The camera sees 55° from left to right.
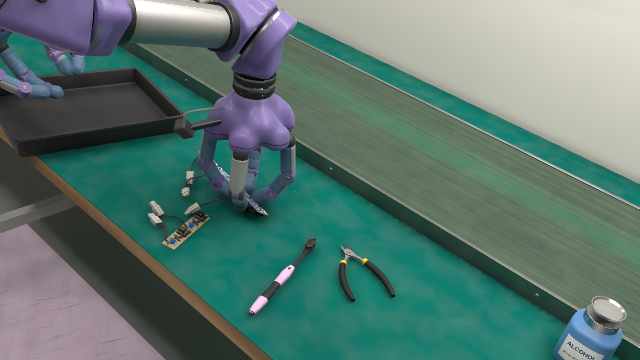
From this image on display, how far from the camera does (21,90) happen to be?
3.074ft

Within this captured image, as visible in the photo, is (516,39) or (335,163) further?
(516,39)

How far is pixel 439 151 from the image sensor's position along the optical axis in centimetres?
119.0

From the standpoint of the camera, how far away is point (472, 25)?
1.444 metres

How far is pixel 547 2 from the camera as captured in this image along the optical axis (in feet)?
4.324

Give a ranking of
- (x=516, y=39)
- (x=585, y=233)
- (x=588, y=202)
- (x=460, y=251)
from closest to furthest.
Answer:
(x=460, y=251) → (x=585, y=233) → (x=588, y=202) → (x=516, y=39)

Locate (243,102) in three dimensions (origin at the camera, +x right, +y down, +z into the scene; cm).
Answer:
(-10.5, -10.7, 84.2)

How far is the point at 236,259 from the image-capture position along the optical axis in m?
0.856

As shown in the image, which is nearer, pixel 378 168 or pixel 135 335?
pixel 378 168

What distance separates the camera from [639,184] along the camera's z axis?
1.300 m

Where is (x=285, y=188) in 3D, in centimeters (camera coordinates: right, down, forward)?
(-5.8, 1.4, 103.0)

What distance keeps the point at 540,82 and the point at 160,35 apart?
3.230 feet

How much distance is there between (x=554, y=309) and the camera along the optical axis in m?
0.879

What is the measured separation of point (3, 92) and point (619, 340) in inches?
41.78

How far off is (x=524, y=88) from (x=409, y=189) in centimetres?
53.2

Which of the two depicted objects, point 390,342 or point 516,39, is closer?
point 390,342

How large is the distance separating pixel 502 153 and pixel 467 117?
21.3 cm

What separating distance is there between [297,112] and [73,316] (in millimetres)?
923

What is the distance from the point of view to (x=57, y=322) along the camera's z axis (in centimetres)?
163.8

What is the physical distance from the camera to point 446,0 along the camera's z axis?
57.78 inches

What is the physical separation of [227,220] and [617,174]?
2.888 feet

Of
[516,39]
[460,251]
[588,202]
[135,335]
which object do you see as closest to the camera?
[460,251]

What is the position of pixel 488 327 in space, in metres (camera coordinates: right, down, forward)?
(0.231, 0.202, 0.837)
